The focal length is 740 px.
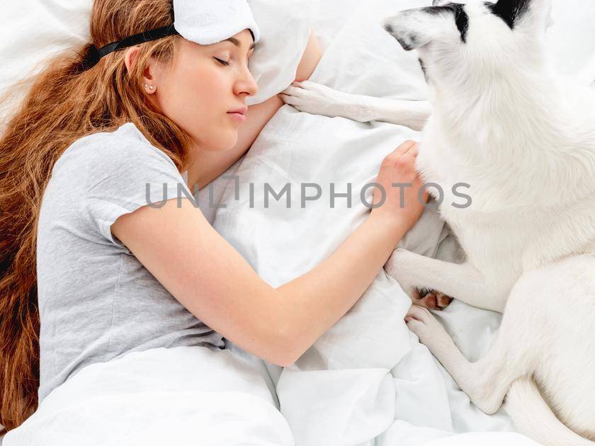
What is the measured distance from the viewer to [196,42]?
4.37 ft

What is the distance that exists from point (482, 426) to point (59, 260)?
760mm

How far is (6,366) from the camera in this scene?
1363 millimetres

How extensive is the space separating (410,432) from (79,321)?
1.88 feet

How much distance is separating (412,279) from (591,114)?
1.36ft

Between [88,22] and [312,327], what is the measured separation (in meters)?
0.80

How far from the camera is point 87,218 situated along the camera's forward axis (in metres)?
1.23

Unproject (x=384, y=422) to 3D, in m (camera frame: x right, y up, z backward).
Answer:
(0.14, -0.32, -1.21)

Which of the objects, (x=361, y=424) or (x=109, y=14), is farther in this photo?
(x=109, y=14)

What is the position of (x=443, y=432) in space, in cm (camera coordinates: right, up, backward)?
(24, -34, -123)

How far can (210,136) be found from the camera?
1.36 meters

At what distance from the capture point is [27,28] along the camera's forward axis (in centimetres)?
149

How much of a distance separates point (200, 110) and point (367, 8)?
0.45 m

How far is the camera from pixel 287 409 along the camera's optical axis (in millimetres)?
1271

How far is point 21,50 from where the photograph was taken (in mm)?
1484

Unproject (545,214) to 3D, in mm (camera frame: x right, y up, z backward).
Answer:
(414, 15, -1239)

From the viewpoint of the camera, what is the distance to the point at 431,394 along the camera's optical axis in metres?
1.26

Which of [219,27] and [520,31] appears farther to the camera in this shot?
[219,27]

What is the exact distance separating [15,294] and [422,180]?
786 millimetres

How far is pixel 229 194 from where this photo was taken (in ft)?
4.94

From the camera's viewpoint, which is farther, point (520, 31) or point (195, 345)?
point (195, 345)
